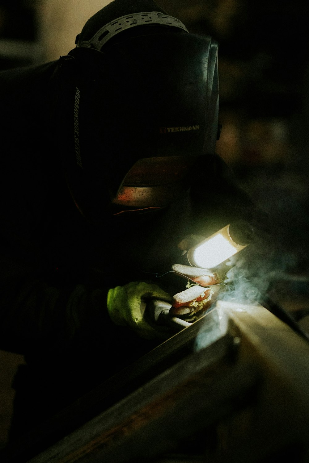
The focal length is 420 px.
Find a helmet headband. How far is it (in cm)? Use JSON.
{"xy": [128, 25], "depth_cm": 73.8}
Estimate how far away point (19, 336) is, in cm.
79.2
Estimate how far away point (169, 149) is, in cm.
71.3
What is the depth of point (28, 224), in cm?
81.9
